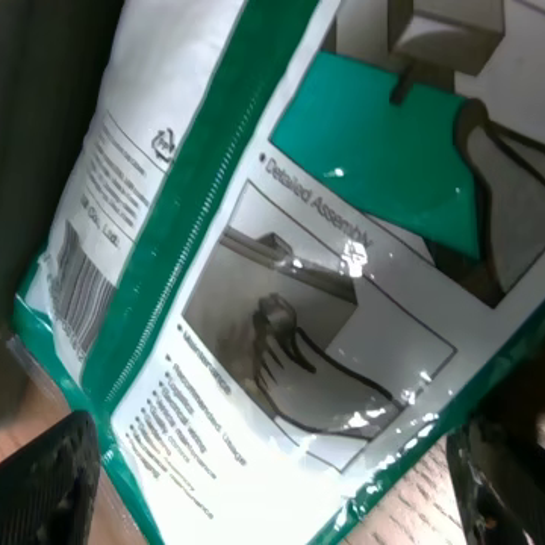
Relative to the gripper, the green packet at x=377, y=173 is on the right.
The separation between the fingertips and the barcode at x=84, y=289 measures 2.9 in.
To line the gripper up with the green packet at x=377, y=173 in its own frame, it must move 2.0 in up.
